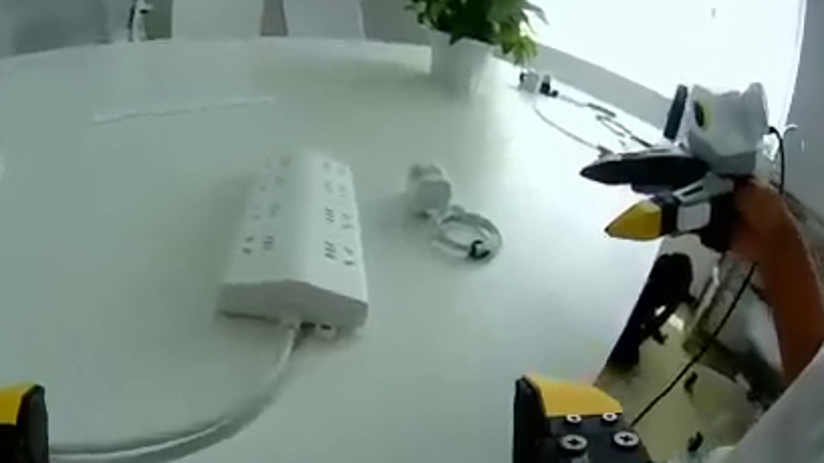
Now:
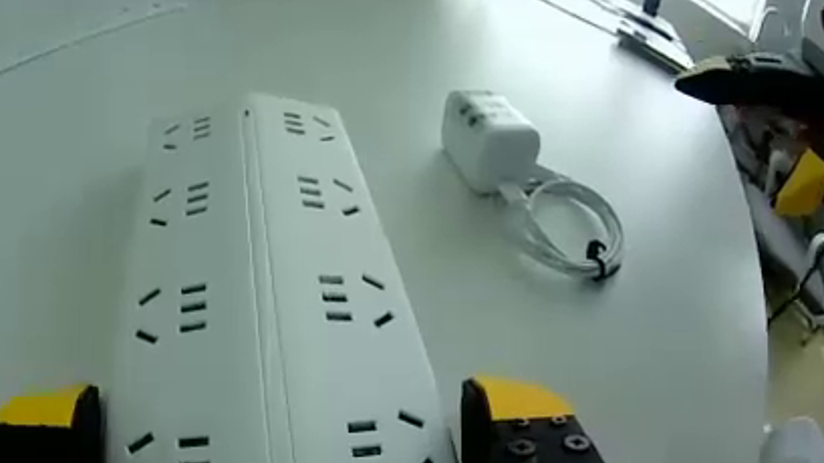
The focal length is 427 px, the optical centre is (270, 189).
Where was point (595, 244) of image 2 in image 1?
[477, 241]
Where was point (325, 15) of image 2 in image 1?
[366, 119]
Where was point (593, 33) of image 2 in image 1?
[579, 148]
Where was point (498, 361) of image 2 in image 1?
[402, 269]
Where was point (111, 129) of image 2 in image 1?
[233, 158]
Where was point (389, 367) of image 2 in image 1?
[344, 237]
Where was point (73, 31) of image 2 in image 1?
[200, 99]
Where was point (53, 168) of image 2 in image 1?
[201, 168]
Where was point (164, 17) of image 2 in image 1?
[262, 103]
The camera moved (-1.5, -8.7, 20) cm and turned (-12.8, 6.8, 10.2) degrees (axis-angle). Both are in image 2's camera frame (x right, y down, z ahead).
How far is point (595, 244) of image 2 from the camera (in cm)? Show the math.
Same point in image 1: (477, 241)
Lens distortion: too large to triangulate
Depth by eye ≈ 15.6 cm
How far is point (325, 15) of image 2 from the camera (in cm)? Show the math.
Same point in image 1: (366, 119)
Lens distortion: too large to triangulate
Depth by eye ≈ 39.9 cm
